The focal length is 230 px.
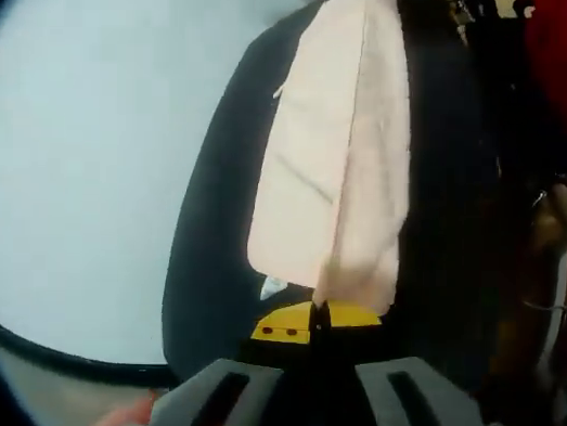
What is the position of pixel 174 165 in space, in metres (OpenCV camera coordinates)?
(-0.324, -0.134, 0.610)

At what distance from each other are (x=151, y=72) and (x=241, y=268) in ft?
2.047

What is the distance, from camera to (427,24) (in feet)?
0.710

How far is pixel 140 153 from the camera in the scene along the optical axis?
0.532 metres

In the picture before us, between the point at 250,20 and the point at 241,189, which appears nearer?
the point at 241,189

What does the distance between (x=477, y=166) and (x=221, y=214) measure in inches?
16.23

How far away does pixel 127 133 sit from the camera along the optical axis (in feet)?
1.627

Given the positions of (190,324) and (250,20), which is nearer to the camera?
(190,324)

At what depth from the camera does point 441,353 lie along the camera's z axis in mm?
136

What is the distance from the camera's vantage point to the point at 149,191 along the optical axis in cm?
56.1

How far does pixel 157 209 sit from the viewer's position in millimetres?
581

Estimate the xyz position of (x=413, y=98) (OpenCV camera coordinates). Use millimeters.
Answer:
(152, -138, 217)

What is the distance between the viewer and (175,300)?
518mm

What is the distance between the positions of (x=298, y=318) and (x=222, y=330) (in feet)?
1.030

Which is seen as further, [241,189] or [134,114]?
[134,114]

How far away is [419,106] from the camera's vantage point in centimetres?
21.0

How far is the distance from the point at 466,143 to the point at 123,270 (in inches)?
29.19

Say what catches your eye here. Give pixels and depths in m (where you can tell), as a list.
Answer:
- pale peach towel (335,168)
- dark mat (213,233): 0.440 m
- white table (91,136)
